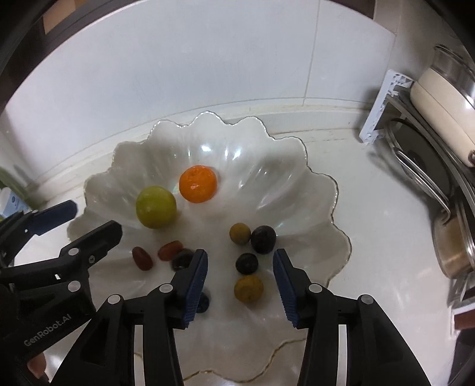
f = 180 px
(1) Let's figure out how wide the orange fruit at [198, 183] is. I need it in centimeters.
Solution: Roughly 4.6 centimeters
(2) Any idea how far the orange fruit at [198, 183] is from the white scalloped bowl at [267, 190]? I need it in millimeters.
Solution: Roughly 80 millimeters
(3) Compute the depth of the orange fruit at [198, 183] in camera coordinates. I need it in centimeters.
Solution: Roughly 19.9 centimeters
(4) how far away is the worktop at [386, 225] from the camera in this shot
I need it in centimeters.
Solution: Roughly 20.7 centimeters
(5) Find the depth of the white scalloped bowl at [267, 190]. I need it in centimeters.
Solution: Roughly 21.3 centimeters
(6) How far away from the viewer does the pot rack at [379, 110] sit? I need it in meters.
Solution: Roughly 0.206 meters
